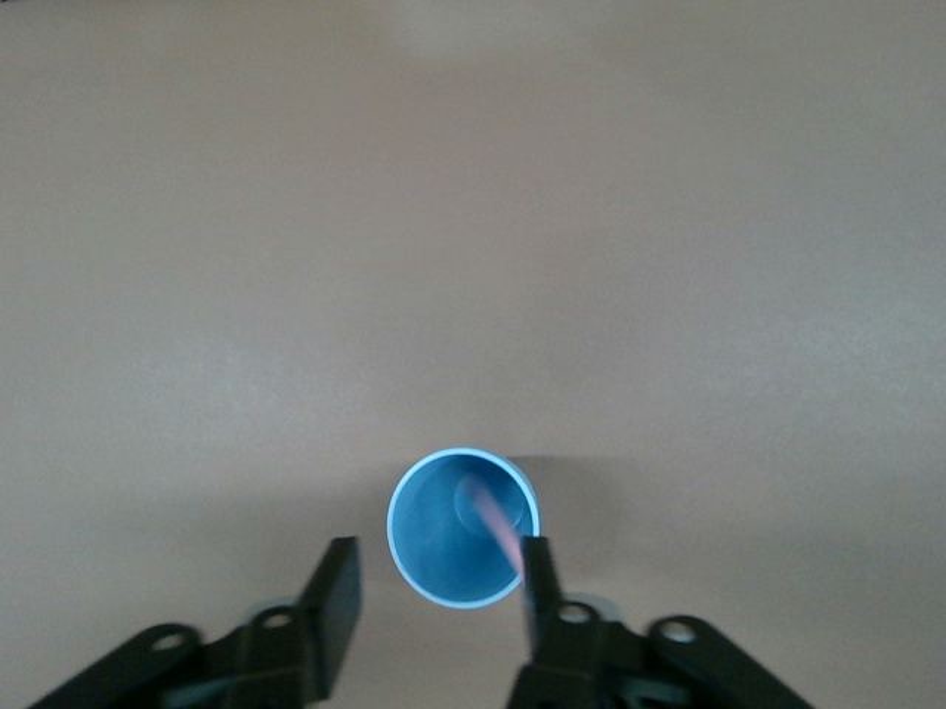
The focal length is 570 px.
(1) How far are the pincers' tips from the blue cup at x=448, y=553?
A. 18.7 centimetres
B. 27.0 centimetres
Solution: A. 18.7 centimetres
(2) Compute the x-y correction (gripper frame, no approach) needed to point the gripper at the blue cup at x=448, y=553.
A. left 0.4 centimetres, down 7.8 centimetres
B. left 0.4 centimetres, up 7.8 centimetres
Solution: A. left 0.4 centimetres, down 7.8 centimetres
